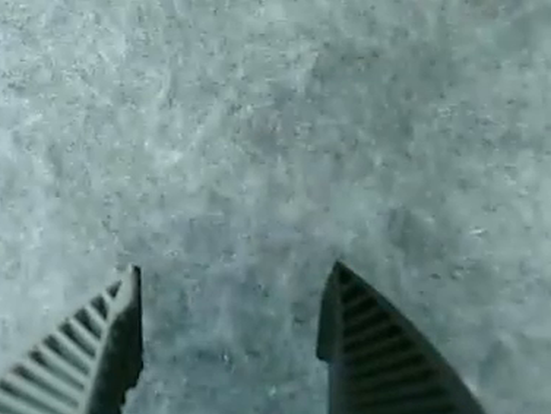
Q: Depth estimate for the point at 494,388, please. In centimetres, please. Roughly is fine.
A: 15 centimetres
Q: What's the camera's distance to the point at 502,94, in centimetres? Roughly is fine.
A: 16 centimetres
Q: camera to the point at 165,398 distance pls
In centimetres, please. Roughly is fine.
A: 15 centimetres
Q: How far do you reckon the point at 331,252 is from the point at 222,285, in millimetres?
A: 26 millimetres
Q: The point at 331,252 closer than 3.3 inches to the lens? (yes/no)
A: No
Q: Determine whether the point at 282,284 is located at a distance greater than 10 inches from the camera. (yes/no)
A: No
